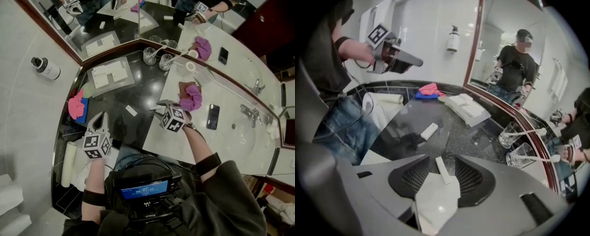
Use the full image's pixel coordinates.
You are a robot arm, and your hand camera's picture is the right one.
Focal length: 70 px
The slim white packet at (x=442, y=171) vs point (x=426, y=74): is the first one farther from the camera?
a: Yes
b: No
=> b
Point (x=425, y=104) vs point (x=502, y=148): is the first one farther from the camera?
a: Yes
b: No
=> a
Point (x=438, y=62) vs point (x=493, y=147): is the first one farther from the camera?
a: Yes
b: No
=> a
